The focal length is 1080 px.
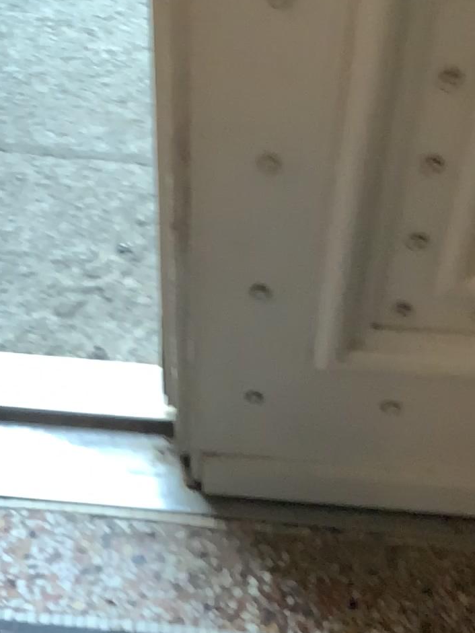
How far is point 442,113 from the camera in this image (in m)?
1.07

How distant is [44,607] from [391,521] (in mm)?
489

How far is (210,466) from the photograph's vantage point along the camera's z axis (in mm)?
1514

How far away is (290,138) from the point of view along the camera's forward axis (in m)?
1.10

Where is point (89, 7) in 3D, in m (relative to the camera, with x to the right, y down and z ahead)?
(-0.34, -0.71, 2.46)

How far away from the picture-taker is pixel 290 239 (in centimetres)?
119

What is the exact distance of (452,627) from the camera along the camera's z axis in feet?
4.66

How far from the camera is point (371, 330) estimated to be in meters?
1.27

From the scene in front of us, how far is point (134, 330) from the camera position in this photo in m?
1.77

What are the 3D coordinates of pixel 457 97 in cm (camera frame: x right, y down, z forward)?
(21, -21, 105)

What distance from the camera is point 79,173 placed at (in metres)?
2.04

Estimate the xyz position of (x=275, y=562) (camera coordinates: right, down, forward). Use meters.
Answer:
(0.05, 0.33, 1.48)

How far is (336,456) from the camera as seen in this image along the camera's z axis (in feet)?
4.77
